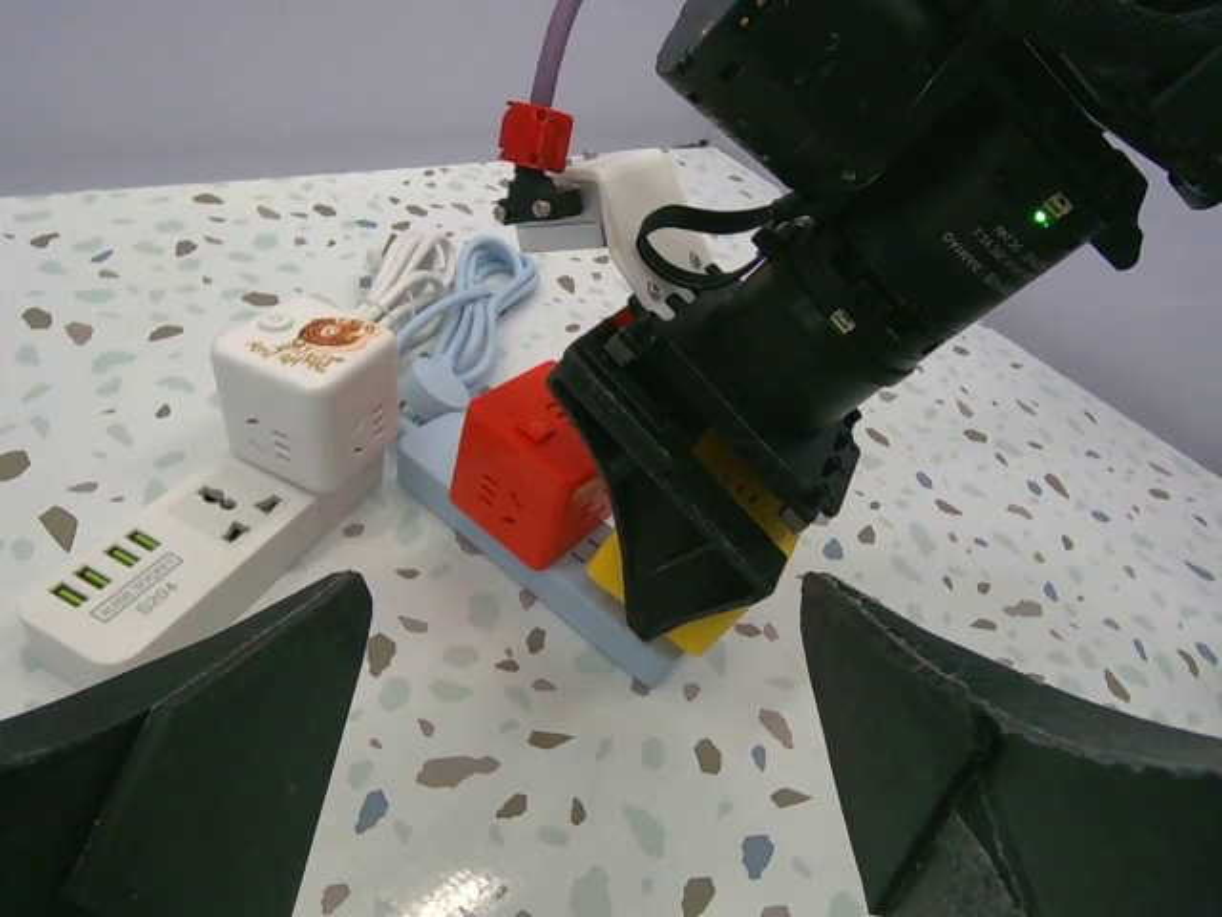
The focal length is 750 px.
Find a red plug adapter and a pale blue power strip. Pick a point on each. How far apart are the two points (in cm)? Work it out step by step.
Red plug adapter: at (527, 486), depth: about 30.8 cm
Pale blue power strip: at (562, 587), depth: about 33.8 cm
Offset in the image plane: about 4.8 cm
Depth offset = 33.8 - 30.8 = 3.0 cm
Distance = sqrt(offset in the image plane^2 + depth offset^2) = sqrt(4.8^2 + 3.0^2) = 5.7 cm
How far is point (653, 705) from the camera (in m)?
0.33
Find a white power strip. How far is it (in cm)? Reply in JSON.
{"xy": [184, 568], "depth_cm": 28.3}
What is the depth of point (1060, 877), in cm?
6.3
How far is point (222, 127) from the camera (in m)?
0.56
